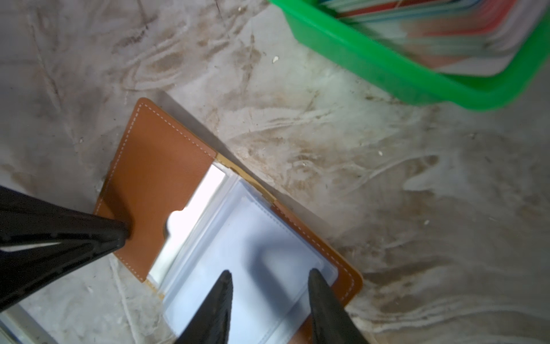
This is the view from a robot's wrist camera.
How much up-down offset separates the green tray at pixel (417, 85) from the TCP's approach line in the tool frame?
Offset is 3.2 in up.
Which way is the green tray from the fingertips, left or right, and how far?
Around 1.9 in right.
